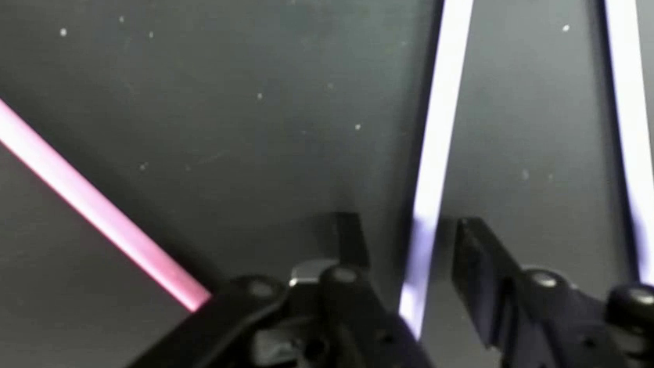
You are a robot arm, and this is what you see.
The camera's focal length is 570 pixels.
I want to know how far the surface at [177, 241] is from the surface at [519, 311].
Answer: Best guess: 9.4 centimeters.
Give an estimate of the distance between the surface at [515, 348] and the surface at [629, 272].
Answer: ~8.0 centimeters
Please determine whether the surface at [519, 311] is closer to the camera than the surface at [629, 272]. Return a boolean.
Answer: true
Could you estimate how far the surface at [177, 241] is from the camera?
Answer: 16.4 centimeters, roughly.
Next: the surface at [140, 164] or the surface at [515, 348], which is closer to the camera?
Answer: The surface at [515, 348], I think.
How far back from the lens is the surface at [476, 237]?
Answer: Approximately 15.4 centimeters.
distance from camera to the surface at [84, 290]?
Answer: The surface at [84, 290] sits about 16.4 centimeters away.
